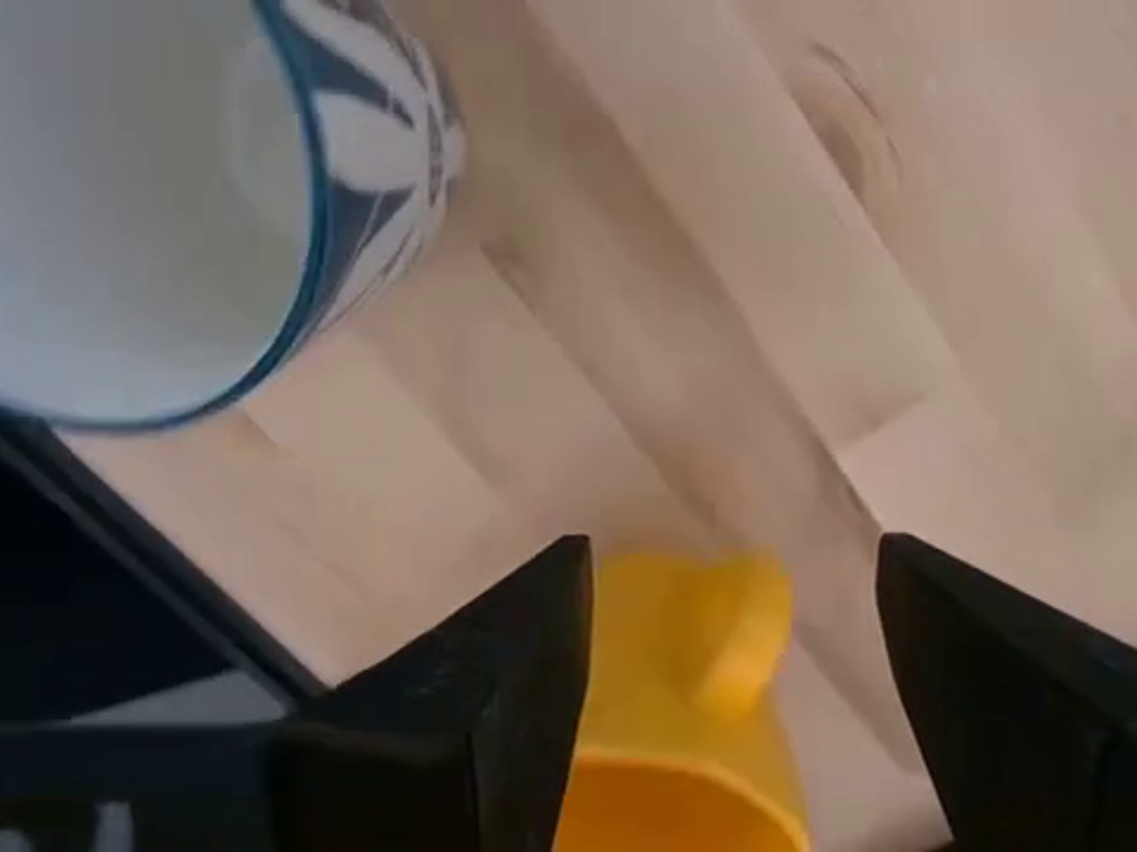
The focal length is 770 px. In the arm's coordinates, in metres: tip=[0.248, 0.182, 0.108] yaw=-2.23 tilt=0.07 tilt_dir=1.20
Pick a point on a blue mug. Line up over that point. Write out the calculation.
Blue mug: at (190, 152)
Where the gripper would land: (735, 341)
Error right in the picture ≈ -0.077 m
Error up in the picture ≈ 0.054 m
Picture right, in the arm's axes = (cos(yaw), sin(yaw)) = (cos(-2.23), sin(-2.23)) = (-0.612, -0.790)
Picture up, in the arm's axes = (-sin(yaw), cos(yaw)) = (0.790, -0.612)
Move = error right × picture right + error up × picture up = -0.077 × (-0.612, -0.790) + 0.054 × (0.790, -0.612) = (0.090, 0.028) m
Goal = tip + move = (0.248, 0.182) + (0.090, 0.028) = (0.338, 0.210) m
Distance to move = √(0.090² + 0.028²) = 0.094 m
Lined up to begin with (within 0.02 m)? 0.094 ≥ 0.02, so no
